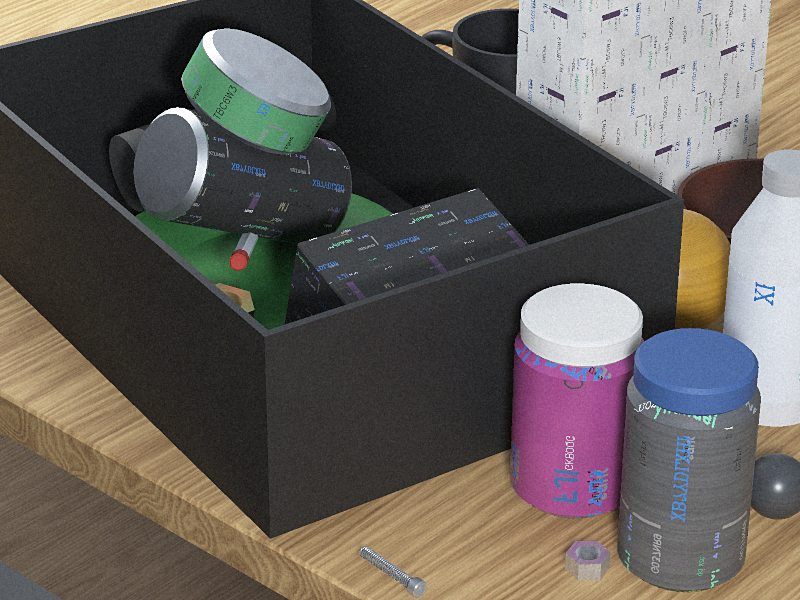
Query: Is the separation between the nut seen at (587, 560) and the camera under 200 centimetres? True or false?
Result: true
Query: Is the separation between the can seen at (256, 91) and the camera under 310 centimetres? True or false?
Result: true
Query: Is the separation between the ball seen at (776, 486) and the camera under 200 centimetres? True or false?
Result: true
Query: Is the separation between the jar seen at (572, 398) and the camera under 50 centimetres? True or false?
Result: false
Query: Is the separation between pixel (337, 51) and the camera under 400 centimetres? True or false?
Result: true
